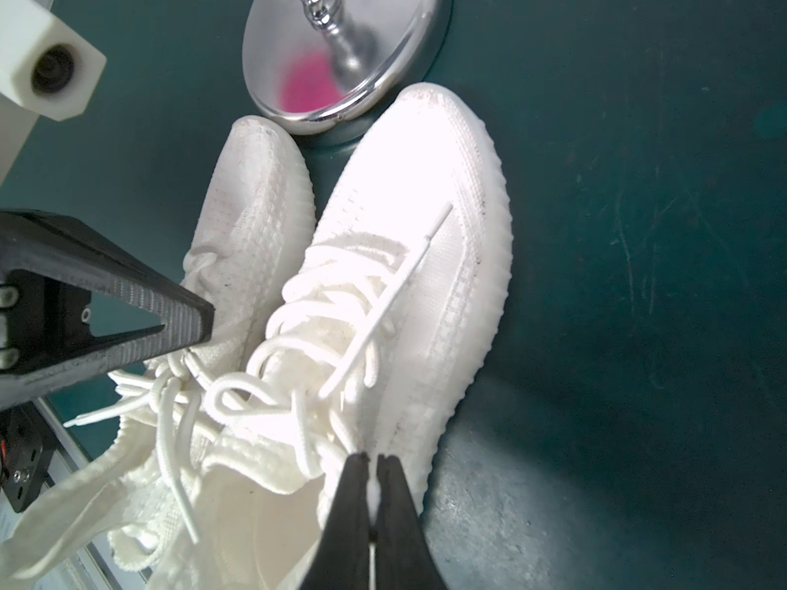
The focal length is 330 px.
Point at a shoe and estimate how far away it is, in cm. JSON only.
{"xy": [366, 361], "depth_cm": 12.3}
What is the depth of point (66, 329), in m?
0.125
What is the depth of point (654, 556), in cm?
13.0
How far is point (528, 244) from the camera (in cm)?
16.5
